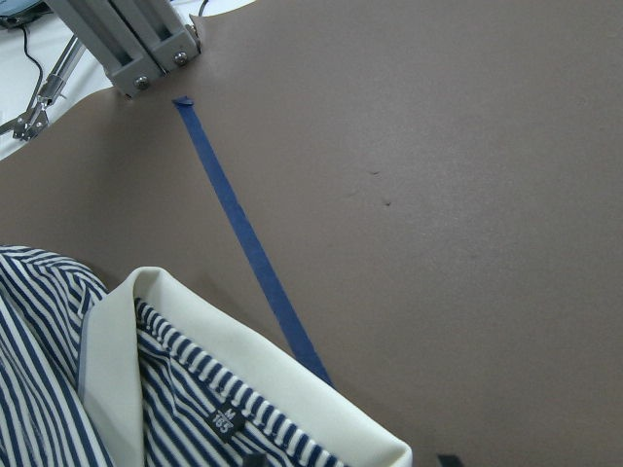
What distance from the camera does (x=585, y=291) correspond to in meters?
0.189

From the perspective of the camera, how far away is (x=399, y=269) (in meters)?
0.217

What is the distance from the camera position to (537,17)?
26.2cm

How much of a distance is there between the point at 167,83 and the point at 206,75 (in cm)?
3.0

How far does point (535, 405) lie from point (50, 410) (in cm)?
22.4

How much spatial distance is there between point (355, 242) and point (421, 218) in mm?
35

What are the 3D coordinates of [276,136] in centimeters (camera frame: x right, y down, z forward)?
(-2.2, -5.9, 27.9)

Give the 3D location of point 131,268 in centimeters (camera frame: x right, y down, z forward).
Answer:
(-10.7, 2.1, 26.5)

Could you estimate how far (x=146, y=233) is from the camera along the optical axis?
0.274 metres

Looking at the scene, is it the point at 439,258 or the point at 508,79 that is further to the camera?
the point at 508,79

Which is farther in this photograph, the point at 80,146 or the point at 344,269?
the point at 80,146

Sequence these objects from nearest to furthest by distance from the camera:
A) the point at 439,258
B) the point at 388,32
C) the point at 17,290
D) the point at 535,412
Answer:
the point at 535,412, the point at 439,258, the point at 17,290, the point at 388,32

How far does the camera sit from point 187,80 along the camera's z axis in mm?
325

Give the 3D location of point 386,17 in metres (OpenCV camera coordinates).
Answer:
(0.049, -0.143, 0.298)

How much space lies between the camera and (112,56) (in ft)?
0.993

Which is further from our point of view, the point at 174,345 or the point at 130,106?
the point at 130,106

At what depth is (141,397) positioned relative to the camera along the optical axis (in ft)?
0.721

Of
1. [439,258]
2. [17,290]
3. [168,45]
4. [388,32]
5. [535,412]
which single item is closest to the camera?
[535,412]

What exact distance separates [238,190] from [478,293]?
0.146 meters

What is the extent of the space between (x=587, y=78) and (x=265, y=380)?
0.732ft

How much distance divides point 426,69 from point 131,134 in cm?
20.4

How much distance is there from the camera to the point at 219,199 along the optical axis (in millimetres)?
269

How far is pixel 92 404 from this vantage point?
22.3 cm
